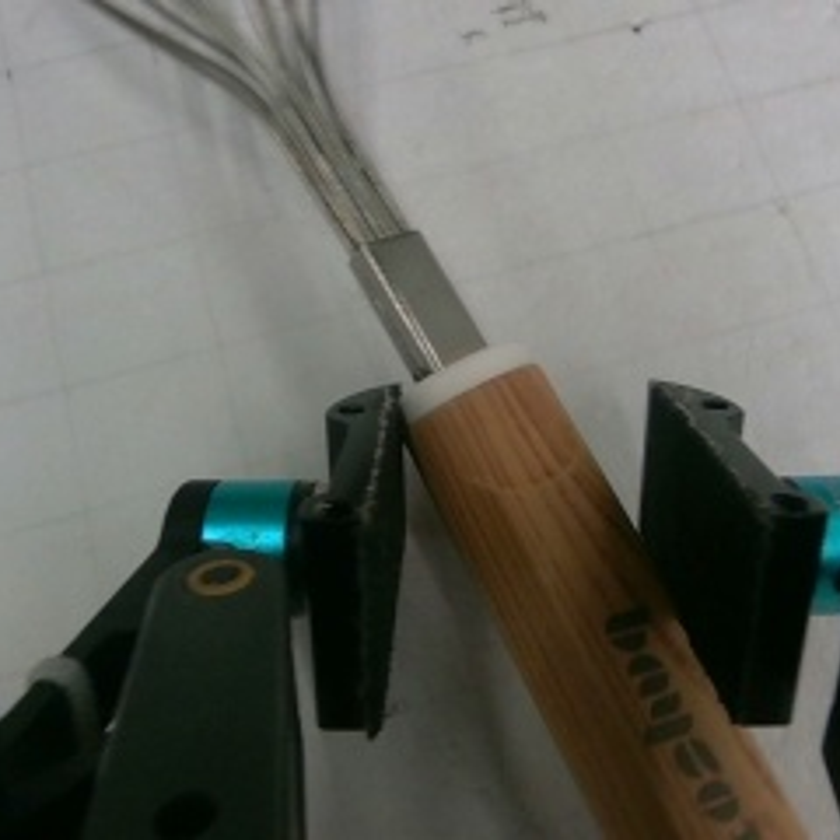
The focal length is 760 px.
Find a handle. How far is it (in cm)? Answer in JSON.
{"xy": [673, 775], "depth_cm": 7.6}
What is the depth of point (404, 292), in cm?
9.4
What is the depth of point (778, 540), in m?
0.066
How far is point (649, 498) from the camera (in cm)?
9.4
